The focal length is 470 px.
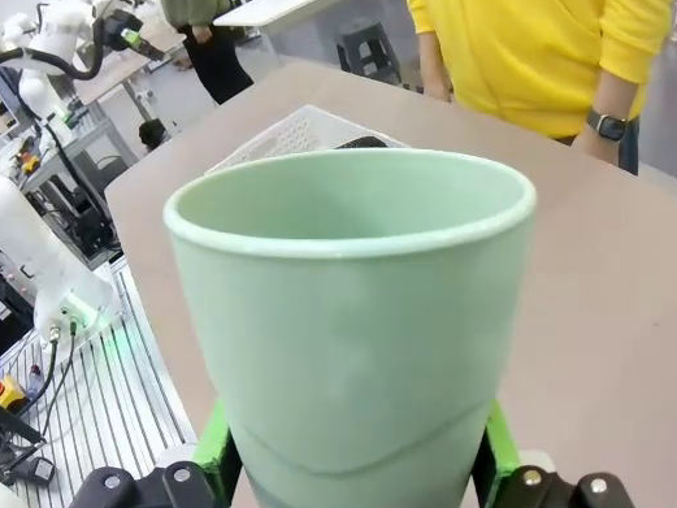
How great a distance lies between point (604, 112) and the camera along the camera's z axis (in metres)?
0.56

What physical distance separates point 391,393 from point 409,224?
2.34 inches

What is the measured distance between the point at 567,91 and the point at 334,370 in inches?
27.11

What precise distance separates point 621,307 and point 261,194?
38.1 centimetres

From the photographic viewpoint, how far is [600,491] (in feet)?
0.27

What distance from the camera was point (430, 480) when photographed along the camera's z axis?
9.1 centimetres

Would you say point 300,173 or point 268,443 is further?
point 300,173

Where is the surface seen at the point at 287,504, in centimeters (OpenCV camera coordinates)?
(-1.1, 5.8, 9.8)

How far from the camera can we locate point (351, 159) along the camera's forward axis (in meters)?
0.13

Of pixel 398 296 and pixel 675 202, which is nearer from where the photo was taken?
pixel 398 296

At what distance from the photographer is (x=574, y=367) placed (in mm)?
364

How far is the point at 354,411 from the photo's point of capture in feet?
0.25

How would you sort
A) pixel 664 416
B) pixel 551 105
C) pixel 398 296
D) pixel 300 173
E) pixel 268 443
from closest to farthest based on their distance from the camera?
pixel 398 296
pixel 268 443
pixel 300 173
pixel 664 416
pixel 551 105

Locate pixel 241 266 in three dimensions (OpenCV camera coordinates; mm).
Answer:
(-14, 2, 68)

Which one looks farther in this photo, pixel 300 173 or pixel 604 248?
pixel 604 248

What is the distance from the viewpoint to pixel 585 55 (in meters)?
0.56

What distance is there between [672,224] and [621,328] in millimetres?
135

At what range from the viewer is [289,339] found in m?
0.07

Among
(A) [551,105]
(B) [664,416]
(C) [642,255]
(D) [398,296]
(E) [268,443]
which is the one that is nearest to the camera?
(D) [398,296]

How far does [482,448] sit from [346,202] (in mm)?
75

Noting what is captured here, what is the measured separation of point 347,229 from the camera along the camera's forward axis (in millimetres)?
131

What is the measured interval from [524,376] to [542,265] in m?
0.12

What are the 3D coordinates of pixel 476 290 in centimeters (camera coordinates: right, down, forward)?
(2.1, 0.6, 7.1)
